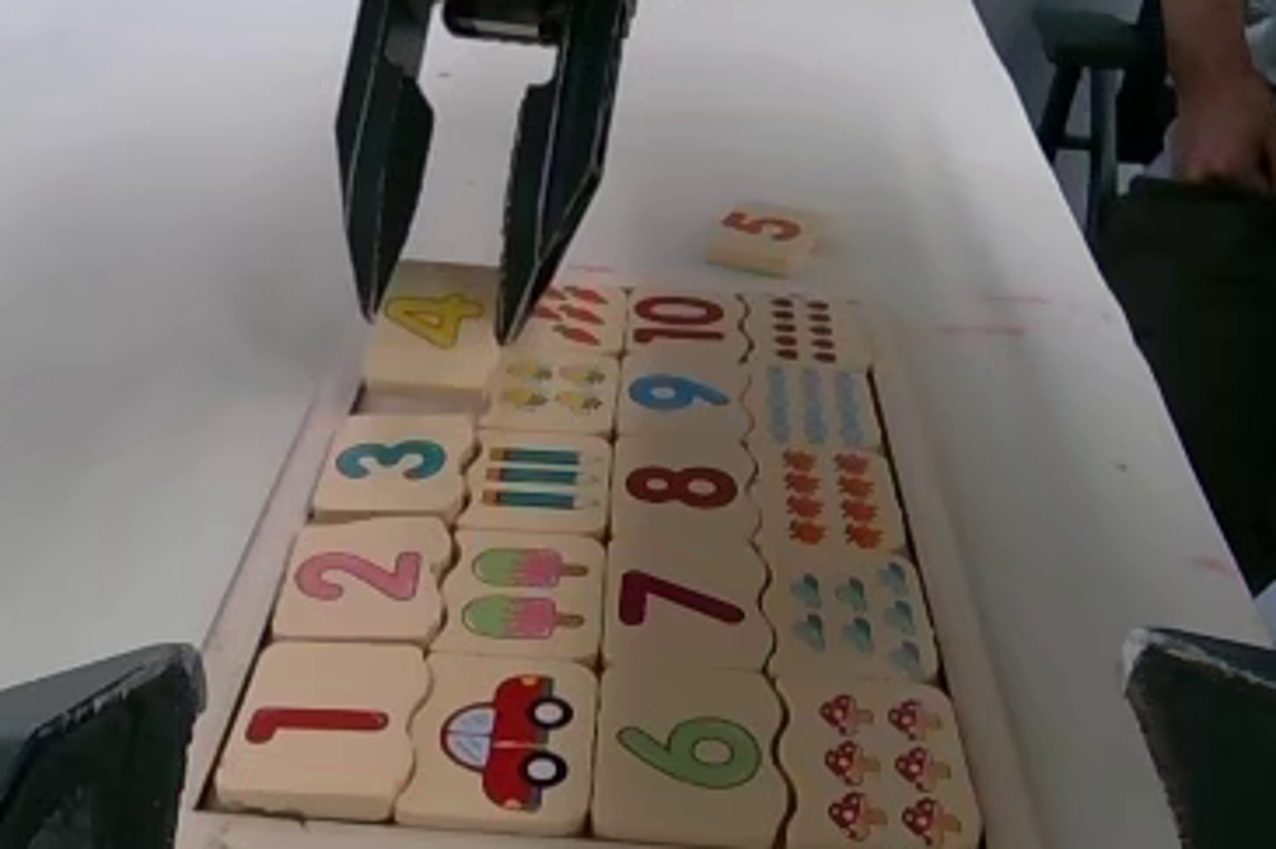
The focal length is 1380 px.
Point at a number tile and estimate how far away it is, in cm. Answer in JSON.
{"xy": [505, 731], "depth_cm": 21.1}
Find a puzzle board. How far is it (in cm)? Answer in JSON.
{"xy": [596, 620], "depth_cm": 23.4}
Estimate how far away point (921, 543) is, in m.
0.26
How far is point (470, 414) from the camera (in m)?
0.29
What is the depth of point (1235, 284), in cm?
89.7
